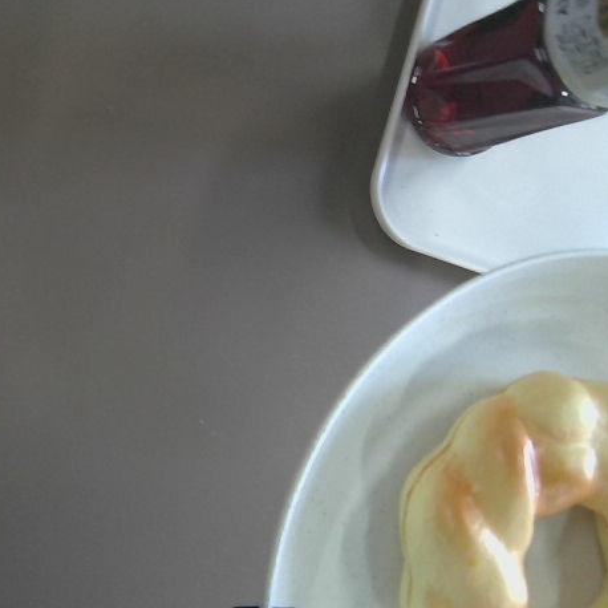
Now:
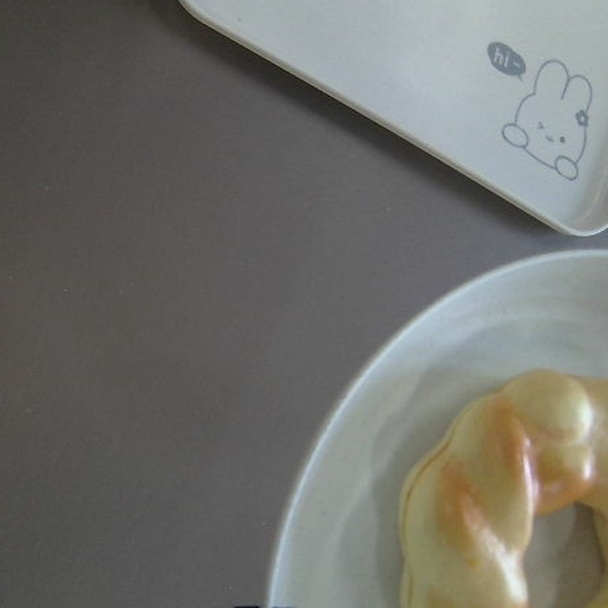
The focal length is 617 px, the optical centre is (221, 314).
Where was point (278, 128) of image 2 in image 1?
hidden
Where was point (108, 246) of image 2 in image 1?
hidden
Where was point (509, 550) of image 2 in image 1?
moved
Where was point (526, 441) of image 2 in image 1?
moved
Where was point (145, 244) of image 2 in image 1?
hidden
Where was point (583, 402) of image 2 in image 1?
moved
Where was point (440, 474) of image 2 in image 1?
moved
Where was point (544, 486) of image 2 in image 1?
moved
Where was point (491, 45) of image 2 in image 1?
out of view
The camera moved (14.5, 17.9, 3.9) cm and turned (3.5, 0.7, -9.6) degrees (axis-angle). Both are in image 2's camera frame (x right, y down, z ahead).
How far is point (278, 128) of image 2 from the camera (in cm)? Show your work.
In image 1: hidden, so can't triangulate
Depth ≈ 32.7 cm
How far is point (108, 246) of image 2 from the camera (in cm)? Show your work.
In image 1: hidden, so can't triangulate
Depth ≈ 30.4 cm
